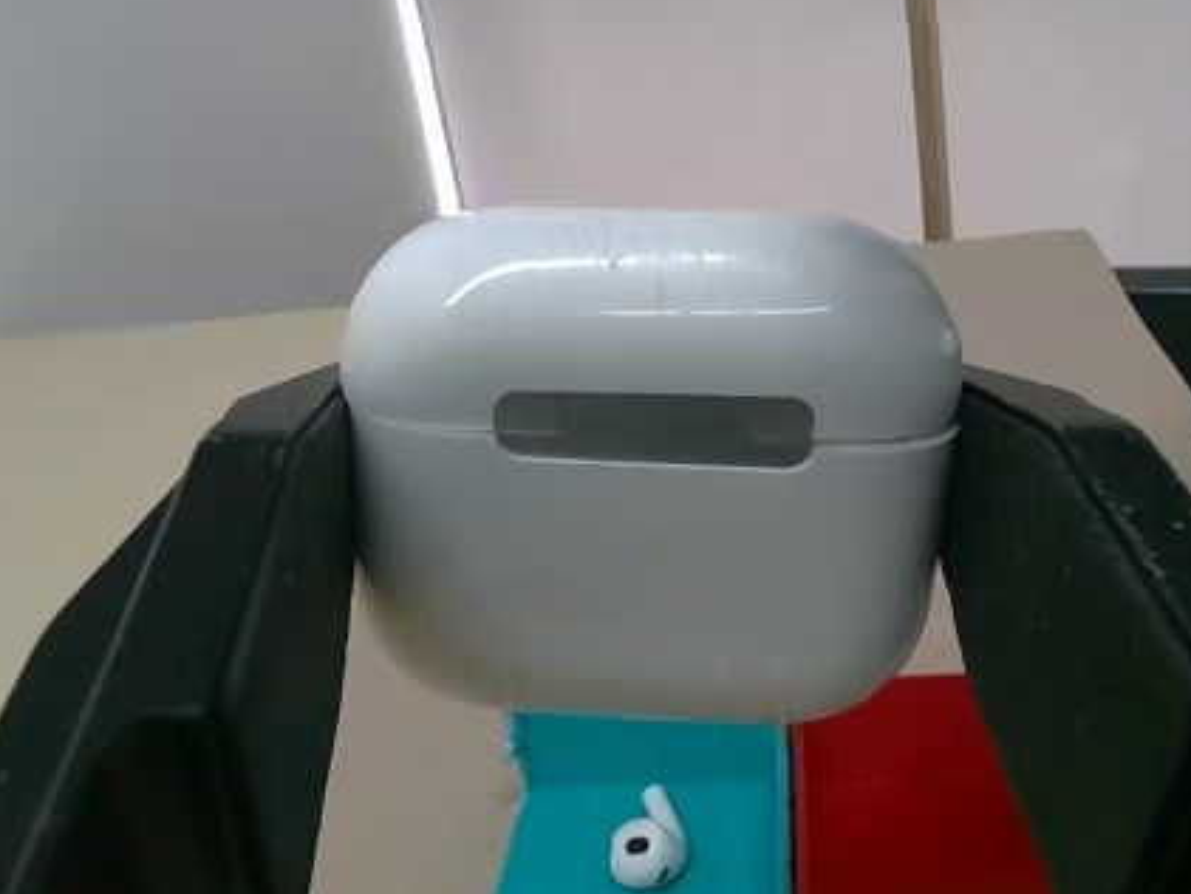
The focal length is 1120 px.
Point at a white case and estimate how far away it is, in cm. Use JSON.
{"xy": [652, 454], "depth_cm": 8.6}
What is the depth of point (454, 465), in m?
0.088
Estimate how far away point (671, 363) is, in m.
0.084
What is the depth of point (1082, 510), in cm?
7.1
